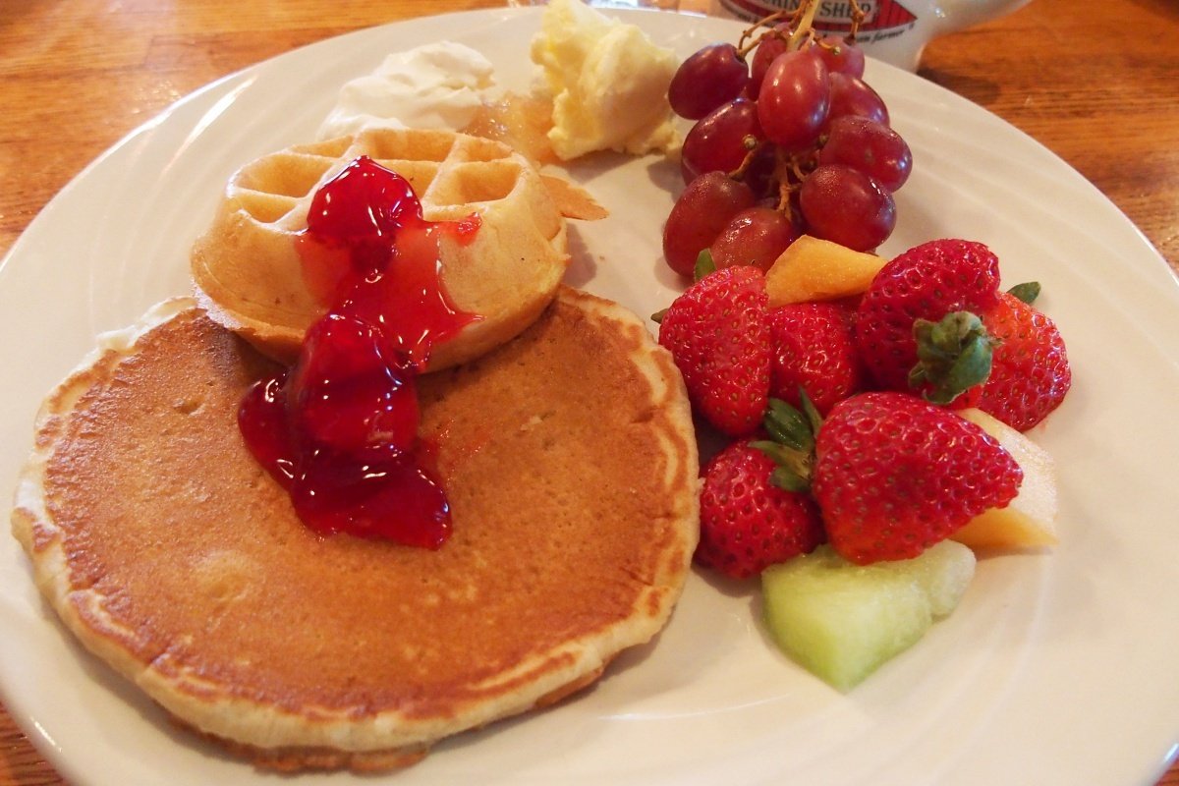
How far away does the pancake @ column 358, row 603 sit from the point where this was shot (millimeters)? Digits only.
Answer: 203
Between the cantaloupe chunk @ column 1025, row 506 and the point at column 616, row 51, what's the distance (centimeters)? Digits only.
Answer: 16.2
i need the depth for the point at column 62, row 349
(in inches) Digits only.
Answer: 9.8
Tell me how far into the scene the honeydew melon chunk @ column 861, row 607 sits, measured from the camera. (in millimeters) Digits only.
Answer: 202
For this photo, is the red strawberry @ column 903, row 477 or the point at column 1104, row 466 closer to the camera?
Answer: red strawberry @ column 903, row 477
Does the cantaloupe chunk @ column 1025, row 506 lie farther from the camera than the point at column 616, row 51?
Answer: No
